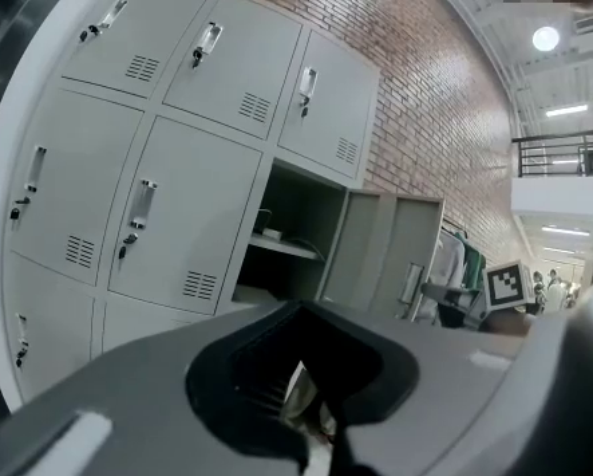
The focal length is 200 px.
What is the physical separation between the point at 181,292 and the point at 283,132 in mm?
451

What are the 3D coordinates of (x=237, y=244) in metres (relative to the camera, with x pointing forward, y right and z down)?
(0.461, -0.137, 0.018)

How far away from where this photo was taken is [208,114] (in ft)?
1.17

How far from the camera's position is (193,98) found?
33.2cm

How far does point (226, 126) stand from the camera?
0.38 m

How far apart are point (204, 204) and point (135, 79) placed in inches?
12.95

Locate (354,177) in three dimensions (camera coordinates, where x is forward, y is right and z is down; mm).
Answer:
(566, 169, -169)

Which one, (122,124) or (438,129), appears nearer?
(122,124)

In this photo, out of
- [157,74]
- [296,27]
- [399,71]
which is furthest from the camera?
[399,71]

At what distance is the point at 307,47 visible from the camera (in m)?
0.43

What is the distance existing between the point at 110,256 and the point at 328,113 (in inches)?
25.52

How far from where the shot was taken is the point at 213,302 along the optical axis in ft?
1.49

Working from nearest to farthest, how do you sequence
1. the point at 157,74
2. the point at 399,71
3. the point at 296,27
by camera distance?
1. the point at 157,74
2. the point at 296,27
3. the point at 399,71

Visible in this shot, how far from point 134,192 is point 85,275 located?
230 millimetres

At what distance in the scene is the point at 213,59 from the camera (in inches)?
12.91

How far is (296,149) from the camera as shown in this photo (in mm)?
467

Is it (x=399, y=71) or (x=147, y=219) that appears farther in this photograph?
(x=399, y=71)

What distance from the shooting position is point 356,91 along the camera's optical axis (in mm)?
521

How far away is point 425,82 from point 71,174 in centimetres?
196.6

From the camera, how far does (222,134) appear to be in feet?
1.25

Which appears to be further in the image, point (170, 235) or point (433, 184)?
point (433, 184)

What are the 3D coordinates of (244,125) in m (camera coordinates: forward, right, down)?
(0.397, -0.111, -0.252)

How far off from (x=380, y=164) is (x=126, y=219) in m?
1.13
